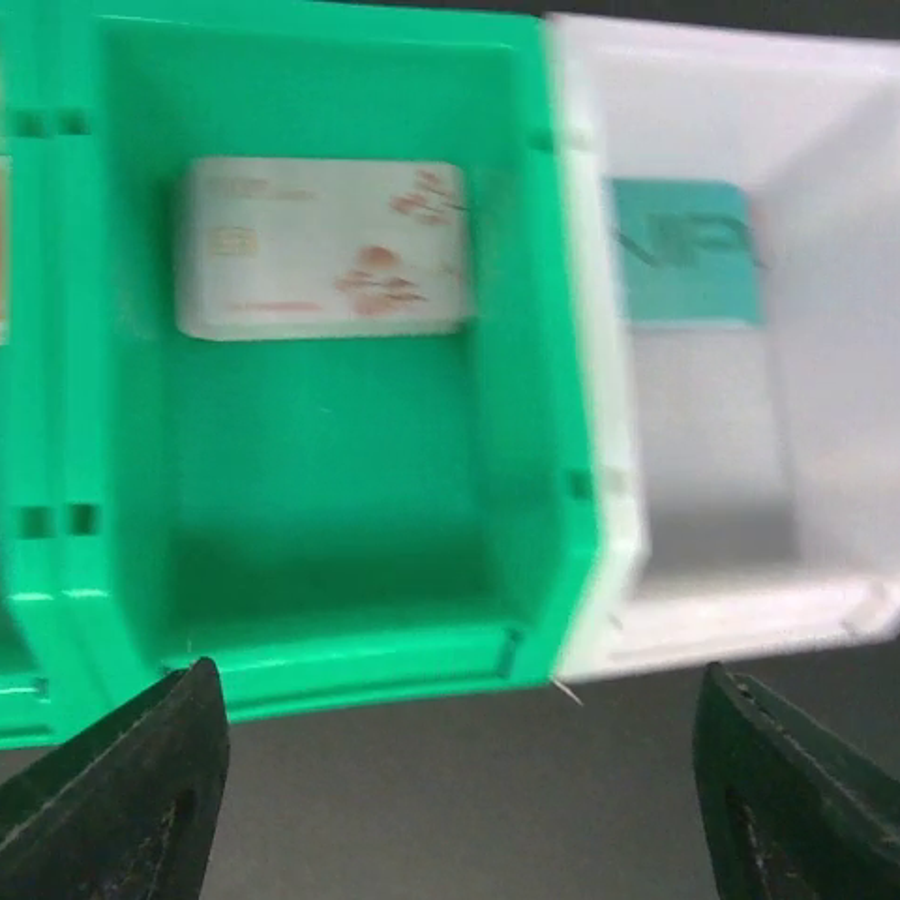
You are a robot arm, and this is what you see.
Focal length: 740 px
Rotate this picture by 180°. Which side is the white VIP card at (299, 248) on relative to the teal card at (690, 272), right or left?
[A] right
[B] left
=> A
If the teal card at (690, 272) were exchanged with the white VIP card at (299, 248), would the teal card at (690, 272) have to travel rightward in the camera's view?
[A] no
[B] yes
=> A
